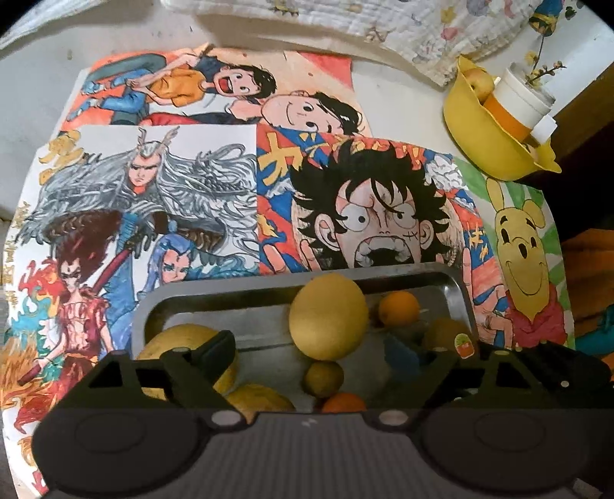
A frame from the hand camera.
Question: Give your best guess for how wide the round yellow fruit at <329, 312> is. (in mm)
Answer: 55mm.

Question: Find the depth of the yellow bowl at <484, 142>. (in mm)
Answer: 300mm.

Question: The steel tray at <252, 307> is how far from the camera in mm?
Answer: 215mm.

